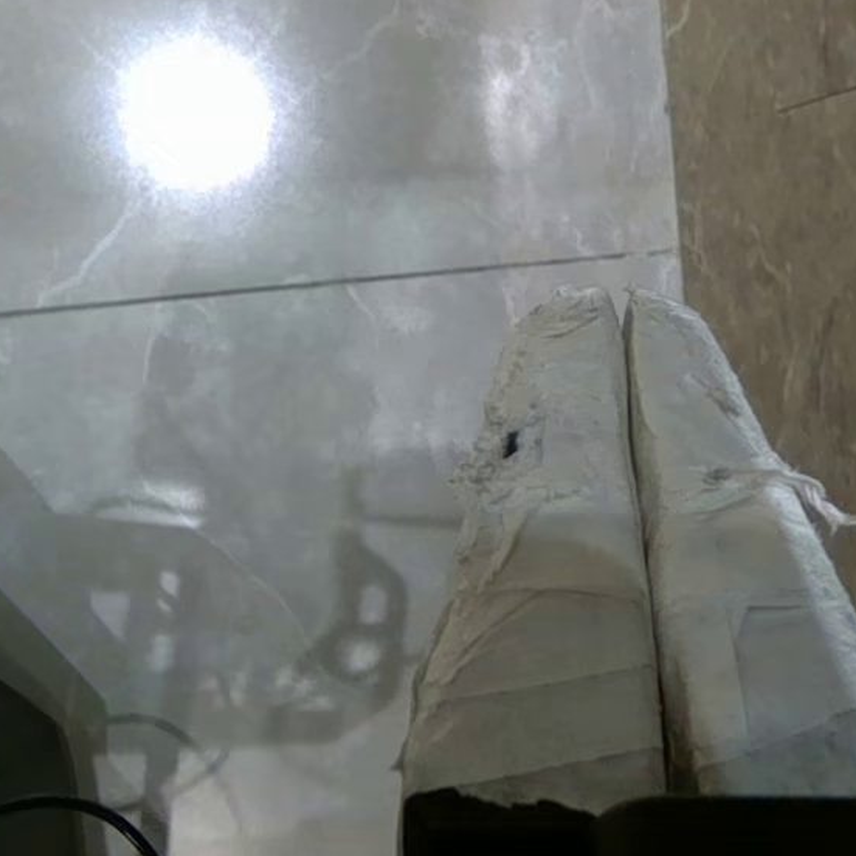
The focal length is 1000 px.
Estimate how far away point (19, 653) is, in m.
0.616
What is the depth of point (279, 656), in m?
0.654
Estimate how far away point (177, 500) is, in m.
0.625
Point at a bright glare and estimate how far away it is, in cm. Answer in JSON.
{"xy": [193, 87], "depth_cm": 59.9}
